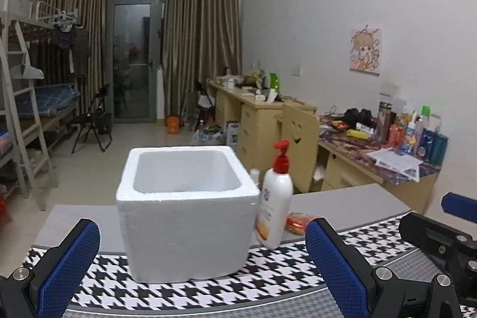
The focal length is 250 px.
Work out how far the white foam block seen at column 185, row 202 is from the camera's viewpoint. About 288 mm from the camera.
Tell me the width of the white foam block seen at column 185, row 202 in the real world. About 170 mm, judging by the image.
